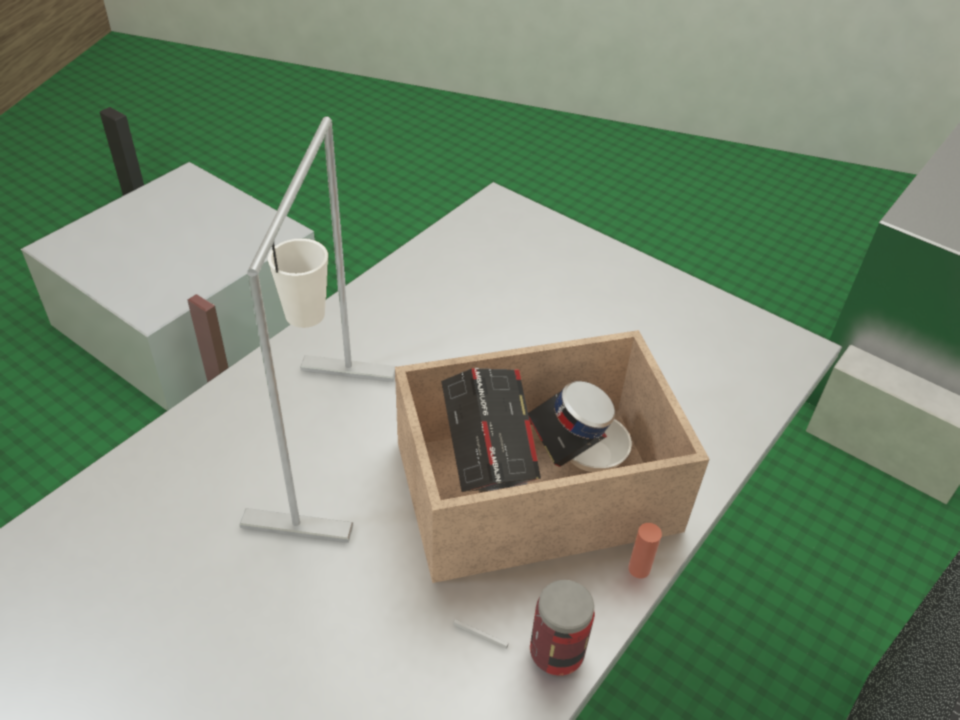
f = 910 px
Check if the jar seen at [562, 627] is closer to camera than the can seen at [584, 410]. yes
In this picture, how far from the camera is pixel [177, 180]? 2.87 metres
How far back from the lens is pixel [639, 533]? 1.23 metres
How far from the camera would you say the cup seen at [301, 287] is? 1.09 metres
